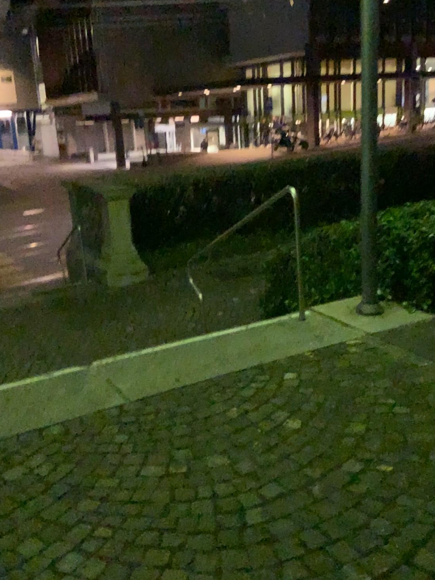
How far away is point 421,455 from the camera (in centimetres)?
265

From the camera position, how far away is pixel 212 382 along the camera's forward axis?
11.8 ft

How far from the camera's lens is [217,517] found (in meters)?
2.37

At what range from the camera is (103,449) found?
115 inches

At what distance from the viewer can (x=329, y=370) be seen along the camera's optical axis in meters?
3.61

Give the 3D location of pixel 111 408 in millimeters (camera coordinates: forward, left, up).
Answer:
(3353, 552, -620)

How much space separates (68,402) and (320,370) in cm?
142

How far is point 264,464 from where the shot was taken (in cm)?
269

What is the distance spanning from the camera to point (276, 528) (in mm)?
2277

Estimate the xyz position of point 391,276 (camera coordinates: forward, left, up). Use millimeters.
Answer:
(4890, -1369, 108)

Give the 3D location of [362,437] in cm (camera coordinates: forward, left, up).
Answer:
(284, -65, -66)

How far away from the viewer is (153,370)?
3803 millimetres

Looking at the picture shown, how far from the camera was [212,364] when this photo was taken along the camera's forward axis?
12.6ft

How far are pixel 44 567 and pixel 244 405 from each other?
1338mm

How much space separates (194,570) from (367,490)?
750 mm

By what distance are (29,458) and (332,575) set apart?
4.88 ft
